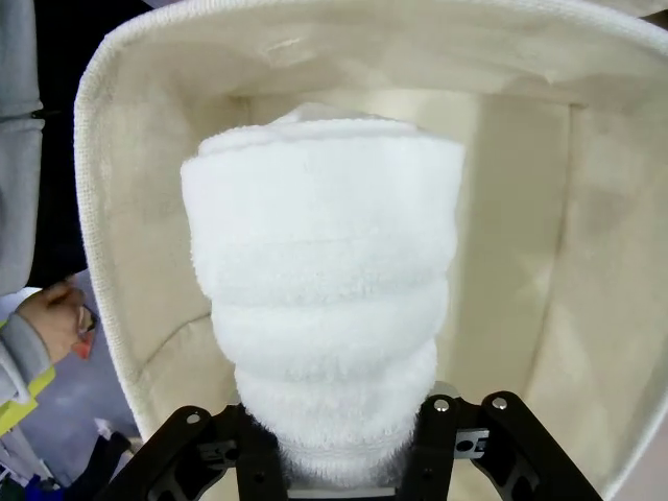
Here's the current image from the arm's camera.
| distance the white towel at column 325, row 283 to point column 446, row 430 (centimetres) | 5 |
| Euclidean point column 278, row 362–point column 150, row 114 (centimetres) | 11 |
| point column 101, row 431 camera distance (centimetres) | 161 |
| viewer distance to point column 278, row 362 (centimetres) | 9 |
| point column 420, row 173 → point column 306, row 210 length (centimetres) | 3 |
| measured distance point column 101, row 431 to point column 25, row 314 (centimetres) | 183 |
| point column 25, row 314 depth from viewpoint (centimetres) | 30 |
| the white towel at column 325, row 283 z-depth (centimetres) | 8 |
